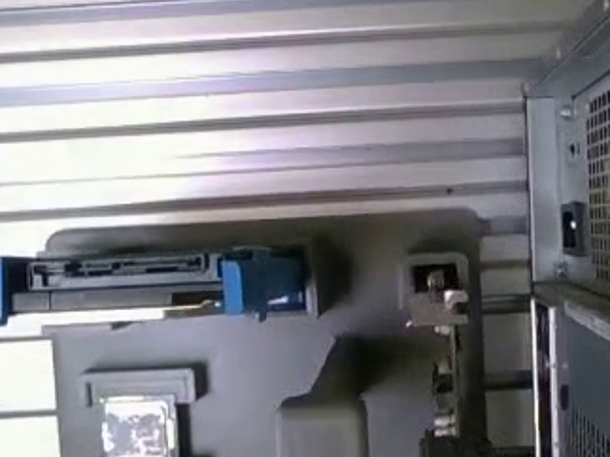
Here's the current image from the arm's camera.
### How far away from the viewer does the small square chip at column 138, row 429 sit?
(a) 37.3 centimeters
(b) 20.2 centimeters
(a) 37.3 centimeters

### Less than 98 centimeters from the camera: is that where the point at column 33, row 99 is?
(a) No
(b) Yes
(b) Yes

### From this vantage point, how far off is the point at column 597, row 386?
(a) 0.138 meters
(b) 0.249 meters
(b) 0.249 meters

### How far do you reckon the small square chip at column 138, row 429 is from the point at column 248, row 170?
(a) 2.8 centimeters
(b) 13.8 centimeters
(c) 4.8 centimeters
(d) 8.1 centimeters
(b) 13.8 centimeters

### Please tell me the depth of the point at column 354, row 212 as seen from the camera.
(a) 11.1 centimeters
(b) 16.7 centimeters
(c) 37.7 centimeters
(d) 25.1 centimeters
(c) 37.7 centimeters

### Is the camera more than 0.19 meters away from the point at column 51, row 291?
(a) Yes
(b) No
(a) Yes

